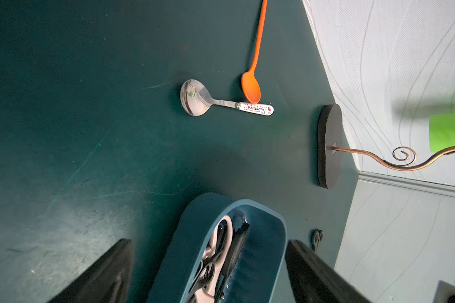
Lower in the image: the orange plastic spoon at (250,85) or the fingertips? In the image, the fingertips appear lower than the orange plastic spoon at (250,85).
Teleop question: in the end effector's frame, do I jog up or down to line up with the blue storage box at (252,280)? In the gripper's own frame, pointing straight at the blue storage box at (252,280) requires the gripper to move down.
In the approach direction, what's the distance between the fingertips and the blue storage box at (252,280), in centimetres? The blue storage box at (252,280) is 8.7 centimetres ahead.
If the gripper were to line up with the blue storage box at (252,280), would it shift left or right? Hmm, right.
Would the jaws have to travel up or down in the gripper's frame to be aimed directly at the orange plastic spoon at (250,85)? To aim directly at the orange plastic spoon at (250,85), the end effector must shift, in its own frame, up.
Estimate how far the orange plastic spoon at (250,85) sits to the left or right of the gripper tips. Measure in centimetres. That's 5.6 centimetres to the right.
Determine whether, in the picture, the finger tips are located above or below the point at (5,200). In the picture, the finger tips are below the point at (5,200).
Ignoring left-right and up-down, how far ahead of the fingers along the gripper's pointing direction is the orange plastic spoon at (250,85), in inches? 7.9 inches in the pointing direction.
